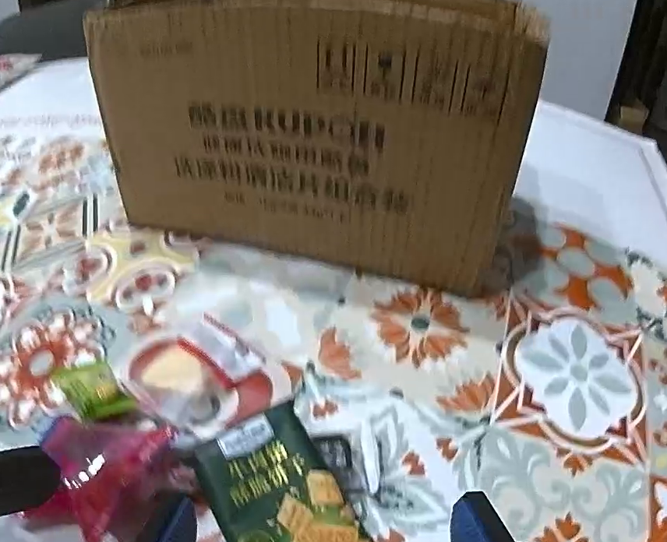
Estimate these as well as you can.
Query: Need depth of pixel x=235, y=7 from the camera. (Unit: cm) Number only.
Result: 19.2
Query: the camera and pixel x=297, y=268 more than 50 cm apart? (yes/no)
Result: no
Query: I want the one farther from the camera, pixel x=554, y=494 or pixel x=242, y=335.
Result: pixel x=242, y=335
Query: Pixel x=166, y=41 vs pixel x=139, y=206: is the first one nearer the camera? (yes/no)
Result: yes
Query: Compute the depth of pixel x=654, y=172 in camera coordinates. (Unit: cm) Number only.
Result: 44.2
